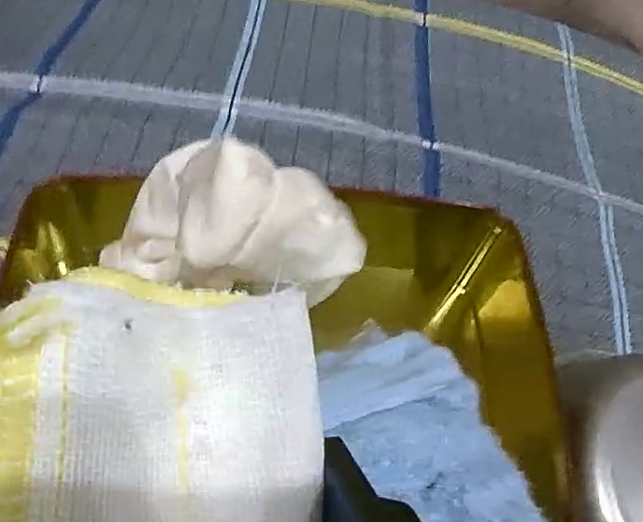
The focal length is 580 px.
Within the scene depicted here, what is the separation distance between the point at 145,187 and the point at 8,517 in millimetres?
115

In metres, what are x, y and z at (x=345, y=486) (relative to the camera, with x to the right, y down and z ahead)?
(0.006, 0.040, 0.100)

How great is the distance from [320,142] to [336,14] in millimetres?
114

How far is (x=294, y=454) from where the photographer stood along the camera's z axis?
106 mm

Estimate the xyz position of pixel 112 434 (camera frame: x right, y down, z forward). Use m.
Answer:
(-0.037, 0.032, 0.095)

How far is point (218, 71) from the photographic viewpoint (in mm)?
294

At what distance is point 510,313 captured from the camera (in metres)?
0.200

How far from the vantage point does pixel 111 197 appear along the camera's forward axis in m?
0.188

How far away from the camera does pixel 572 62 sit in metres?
0.354

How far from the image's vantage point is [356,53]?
32.2 cm

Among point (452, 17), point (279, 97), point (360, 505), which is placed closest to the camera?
point (360, 505)

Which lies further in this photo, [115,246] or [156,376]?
[115,246]

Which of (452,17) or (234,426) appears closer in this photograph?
(234,426)

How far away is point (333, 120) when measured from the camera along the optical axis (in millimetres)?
287

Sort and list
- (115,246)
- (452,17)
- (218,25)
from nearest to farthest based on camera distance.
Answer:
(115,246) → (218,25) → (452,17)

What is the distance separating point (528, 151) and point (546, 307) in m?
0.097

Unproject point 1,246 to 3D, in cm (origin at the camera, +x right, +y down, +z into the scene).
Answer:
(-13.2, -0.7, 21.2)

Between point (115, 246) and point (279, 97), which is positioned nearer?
point (115, 246)

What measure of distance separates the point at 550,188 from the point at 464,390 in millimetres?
177

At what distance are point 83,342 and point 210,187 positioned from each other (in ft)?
0.192

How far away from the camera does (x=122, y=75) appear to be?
28.2 cm

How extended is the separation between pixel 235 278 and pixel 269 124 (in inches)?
5.62

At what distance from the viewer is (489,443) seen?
14.9cm
